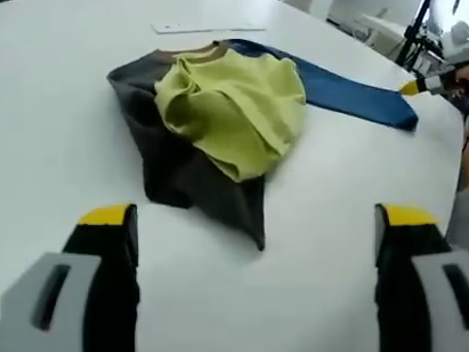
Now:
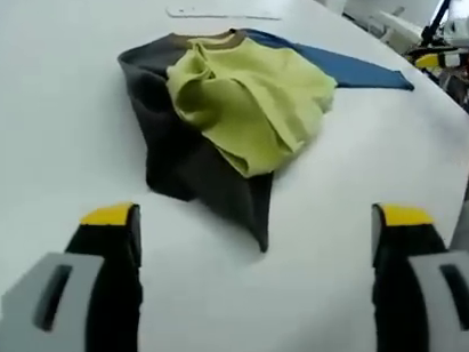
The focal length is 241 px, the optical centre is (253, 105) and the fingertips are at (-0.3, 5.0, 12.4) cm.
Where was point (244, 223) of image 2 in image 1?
[240, 226]
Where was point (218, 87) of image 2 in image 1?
[204, 100]
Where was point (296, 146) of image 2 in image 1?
[283, 150]
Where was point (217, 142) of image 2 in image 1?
[207, 151]
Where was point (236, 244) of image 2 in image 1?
[234, 246]
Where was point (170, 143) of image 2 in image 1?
[164, 155]
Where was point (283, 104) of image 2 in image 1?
[267, 110]
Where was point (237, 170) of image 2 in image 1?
[229, 176]
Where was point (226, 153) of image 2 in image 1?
[217, 161]
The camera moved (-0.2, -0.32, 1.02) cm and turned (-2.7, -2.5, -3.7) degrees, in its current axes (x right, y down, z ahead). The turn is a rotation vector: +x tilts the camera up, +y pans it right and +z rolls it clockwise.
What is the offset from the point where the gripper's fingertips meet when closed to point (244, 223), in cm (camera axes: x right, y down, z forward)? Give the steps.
In image 1: (240, 226)
Lens distortion: too large to triangulate
Estimated depth ≈ 17.3 cm
Right of the camera ≈ -0.7 cm
Down from the camera ≈ 9.2 cm
Offset = (right, down, depth) - fingertips = (-0.7, 9.2, 17.3) - (-0.3, 5.0, 12.4) = (-0.4, 4.2, 4.9) cm
If I closed now, would that point be between the fingertips? no
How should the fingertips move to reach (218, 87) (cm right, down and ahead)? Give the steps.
In image 1: (204, 100)
Lens distortion: small
With the camera's turn undone = (204, 100) rotated by (2.7, 2.5, 3.7) degrees = (216, 86)
Disparity in x = 216 - 218 = -2 px, too small to triangulate
Estimated depth ≈ 20.9 cm
Right of the camera = (x - centre x) × depth / focal length = (218 - 253) × 20.9 / 241 = -3.0 cm
Down from the camera = (y - centre y) × depth / focal length = (87 - 105) × 20.9 / 241 = -1.6 cm
Offset = (right, down, depth) - fingertips = (-3.0, -1.6, 20.9) - (-0.3, 5.0, 12.4) = (-2.7, -6.6, 8.5) cm
If I closed now, would that point be between the fingertips? no
